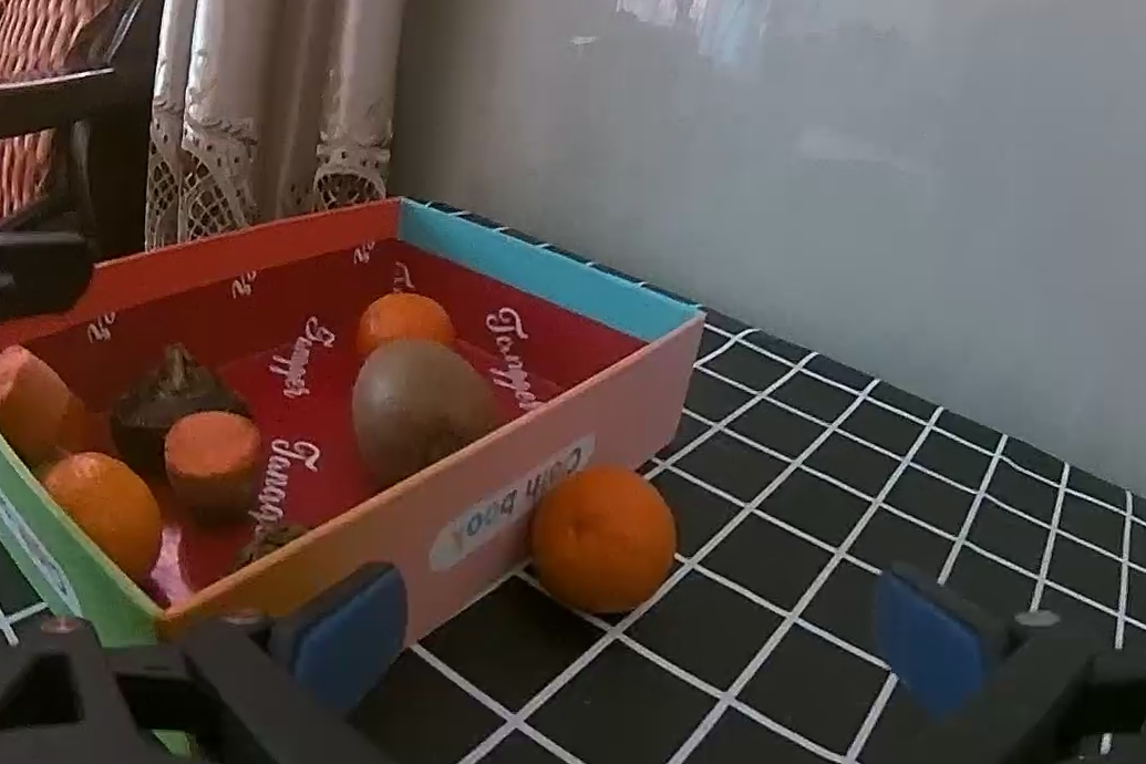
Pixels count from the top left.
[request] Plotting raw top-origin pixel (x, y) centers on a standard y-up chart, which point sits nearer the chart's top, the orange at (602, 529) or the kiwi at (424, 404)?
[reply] The orange
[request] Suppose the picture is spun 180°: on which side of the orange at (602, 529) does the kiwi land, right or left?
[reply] Right
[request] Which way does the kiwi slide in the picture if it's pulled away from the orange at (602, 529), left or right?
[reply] Left
